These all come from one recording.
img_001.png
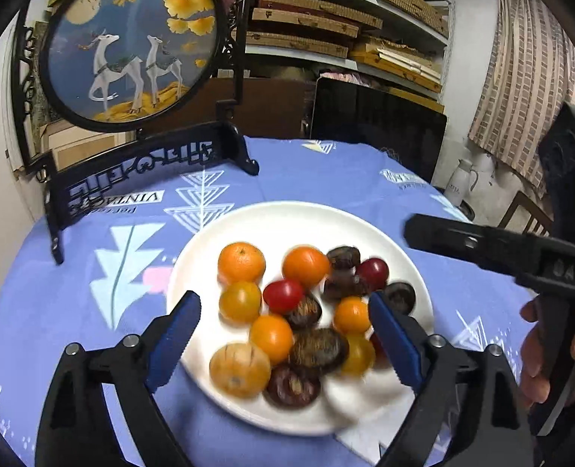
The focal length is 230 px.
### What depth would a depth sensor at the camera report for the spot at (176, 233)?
Roughly 278 mm from the viewpoint.

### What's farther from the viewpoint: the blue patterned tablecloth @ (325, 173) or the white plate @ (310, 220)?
the blue patterned tablecloth

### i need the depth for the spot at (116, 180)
About 290 mm from the camera.

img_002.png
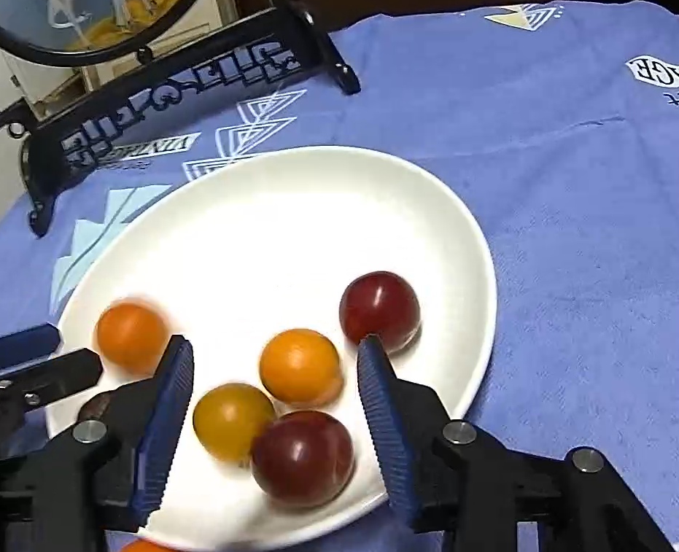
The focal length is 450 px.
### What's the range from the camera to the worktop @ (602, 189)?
249 mm from the camera.

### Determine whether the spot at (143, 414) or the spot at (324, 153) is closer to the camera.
That's the spot at (143, 414).

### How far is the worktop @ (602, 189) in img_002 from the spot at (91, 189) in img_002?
Roughly 485 mm in a straight line.

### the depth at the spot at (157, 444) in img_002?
81 mm, roughly.

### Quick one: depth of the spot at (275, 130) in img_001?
Close to 1088 mm.

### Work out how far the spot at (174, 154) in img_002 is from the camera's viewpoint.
The camera is 439 mm from the spot at (174, 154) in img_002.

